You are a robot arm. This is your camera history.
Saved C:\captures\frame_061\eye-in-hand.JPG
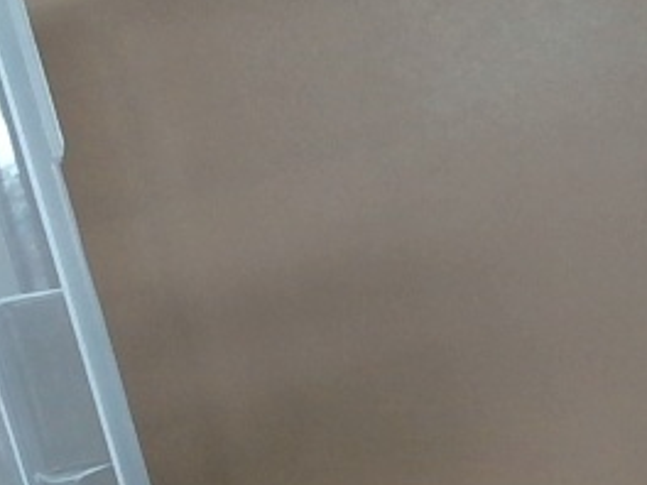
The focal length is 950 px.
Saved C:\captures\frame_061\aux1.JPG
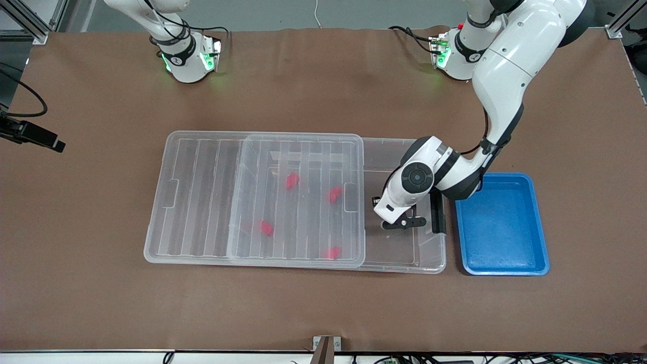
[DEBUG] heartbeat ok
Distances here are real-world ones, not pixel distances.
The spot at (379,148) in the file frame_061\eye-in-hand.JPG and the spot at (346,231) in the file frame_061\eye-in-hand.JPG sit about 5 cm from each other.
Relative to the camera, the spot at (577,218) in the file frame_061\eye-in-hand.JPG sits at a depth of 57 cm.
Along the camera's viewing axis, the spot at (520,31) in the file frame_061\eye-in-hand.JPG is 56 cm out.
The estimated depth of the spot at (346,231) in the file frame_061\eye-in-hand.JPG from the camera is 58 cm.
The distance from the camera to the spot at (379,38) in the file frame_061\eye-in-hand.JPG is 57 cm.
